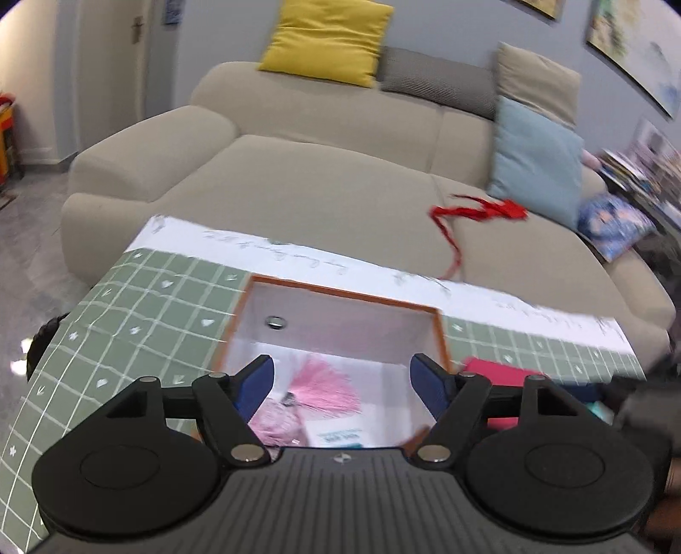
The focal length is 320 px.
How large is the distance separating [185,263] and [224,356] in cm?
29.7

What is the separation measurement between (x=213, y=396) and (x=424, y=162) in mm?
1197

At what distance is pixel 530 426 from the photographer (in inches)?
2.42

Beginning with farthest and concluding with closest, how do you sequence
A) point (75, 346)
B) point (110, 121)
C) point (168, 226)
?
point (110, 121) → point (168, 226) → point (75, 346)

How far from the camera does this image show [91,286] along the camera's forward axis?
0.666 meters

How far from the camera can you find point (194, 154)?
81.4 cm

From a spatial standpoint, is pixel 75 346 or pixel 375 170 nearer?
pixel 75 346

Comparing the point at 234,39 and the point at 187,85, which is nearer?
the point at 234,39

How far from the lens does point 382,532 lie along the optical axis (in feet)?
0.129

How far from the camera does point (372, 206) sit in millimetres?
760

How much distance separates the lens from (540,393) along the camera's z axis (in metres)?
0.081

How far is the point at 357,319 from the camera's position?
36.2 cm

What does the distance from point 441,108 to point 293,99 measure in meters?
0.565

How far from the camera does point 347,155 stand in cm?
101.1

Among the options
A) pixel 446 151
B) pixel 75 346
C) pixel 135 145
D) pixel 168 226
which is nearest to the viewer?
pixel 75 346

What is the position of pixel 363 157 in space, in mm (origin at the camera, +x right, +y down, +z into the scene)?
(72, -430, 1024)

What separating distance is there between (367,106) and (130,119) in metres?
2.313

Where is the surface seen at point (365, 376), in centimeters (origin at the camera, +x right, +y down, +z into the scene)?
(3.0, 11.8, 39.4)

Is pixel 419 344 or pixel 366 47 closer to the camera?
pixel 419 344

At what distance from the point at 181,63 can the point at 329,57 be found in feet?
2.495

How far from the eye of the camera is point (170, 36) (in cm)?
168.4

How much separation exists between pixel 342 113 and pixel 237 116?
0.406 metres

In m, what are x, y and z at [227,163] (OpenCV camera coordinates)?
(-0.323, -0.340, 0.816)
